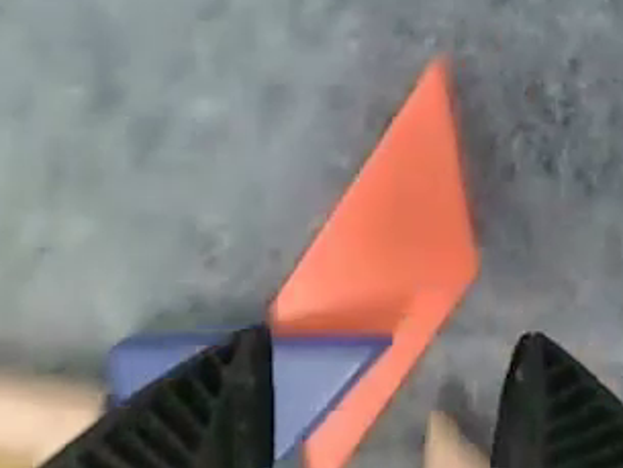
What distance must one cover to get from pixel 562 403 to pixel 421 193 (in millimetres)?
58

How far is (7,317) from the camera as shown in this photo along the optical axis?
0.174 m

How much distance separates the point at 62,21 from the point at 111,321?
55 millimetres

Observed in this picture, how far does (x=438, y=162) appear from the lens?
6.32 inches

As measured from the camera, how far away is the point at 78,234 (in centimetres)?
17.1

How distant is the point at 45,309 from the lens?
17.3cm

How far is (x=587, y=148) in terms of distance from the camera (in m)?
0.163

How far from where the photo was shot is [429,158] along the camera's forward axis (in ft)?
0.527

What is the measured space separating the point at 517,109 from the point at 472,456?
2.43 inches

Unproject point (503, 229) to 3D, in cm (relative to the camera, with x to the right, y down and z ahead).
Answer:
(3.4, -0.1, 16.6)

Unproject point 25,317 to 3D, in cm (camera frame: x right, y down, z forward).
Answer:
(-5.3, 1.6, 17.4)

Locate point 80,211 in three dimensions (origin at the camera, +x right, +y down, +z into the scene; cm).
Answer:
(-4.2, -0.4, 17.0)

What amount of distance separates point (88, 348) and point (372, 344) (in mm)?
54

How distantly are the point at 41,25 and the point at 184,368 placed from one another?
80 millimetres

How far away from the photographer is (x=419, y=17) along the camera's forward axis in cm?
16.1

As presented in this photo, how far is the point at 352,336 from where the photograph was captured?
0.164 m

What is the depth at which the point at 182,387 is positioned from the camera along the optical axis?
114 mm
